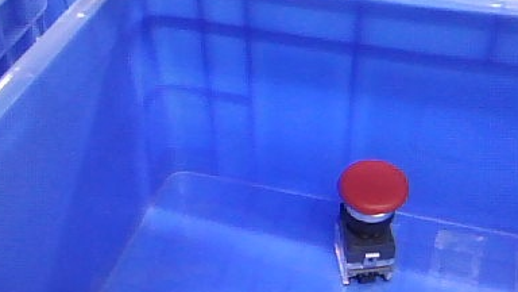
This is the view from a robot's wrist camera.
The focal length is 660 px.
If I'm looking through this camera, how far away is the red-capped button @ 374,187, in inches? 13.8 in
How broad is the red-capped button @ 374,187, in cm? 3.6 cm
